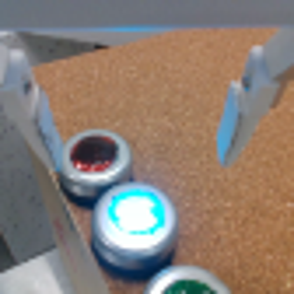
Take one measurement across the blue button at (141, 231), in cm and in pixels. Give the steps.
True span ≈ 6.3 cm
Edges: (92, 231), (176, 231)
Span in pixels = 176 − 92 = 84 px
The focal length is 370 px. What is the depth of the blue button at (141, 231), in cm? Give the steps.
Depth = focal length × true span ÷ span in pixels = 370 × 6.3 ÷ 84 = 27.8 cm
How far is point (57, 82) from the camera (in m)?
0.47
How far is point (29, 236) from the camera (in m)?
1.45
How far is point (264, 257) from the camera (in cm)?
30.6
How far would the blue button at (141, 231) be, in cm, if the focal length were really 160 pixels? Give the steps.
Depth = focal length × true span ÷ span in pixels = 160 × 6.3 ÷ 84 = 12.0 cm
